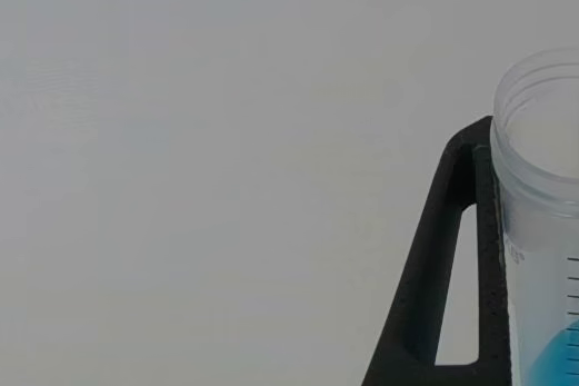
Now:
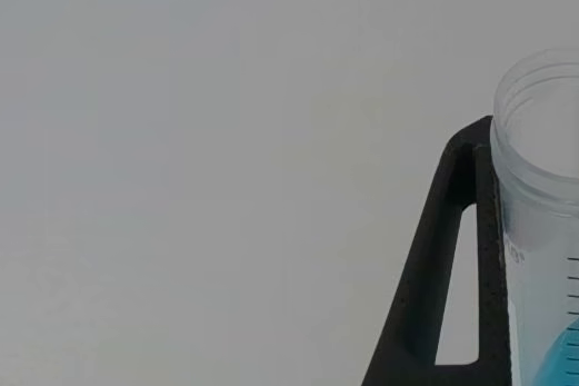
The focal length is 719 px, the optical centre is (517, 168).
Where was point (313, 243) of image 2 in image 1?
[363, 134]
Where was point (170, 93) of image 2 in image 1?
out of view
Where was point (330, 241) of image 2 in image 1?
[380, 136]
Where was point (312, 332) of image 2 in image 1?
[347, 223]
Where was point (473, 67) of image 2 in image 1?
out of view
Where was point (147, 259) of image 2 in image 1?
[193, 119]
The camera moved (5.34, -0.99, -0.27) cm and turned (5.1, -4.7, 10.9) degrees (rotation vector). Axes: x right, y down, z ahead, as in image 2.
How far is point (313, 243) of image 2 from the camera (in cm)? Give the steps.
Same point in image 1: (363, 134)
Lens distortion: small
Without the rotation = (363, 134) rotated by (-5.1, 4.7, -10.9) degrees = (426, 222)
Parallax in x = 426 − 313 = 113 px
Pixels from centre = 426 − 517 = -91 px
Depth = (focal length × move right − pixels from centre × move ahead) ÷ parallax = (719 × 5.34 − (-91) × (-0.27)) ÷ 113 = (3839.46 − 24.57) ÷ 113 = 3814.89 ÷ 113 = 33.8 cm
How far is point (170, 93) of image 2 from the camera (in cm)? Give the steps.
Same point in image 1: out of view, so can't triangulate
Estimated depth ≈ 32.8 cm
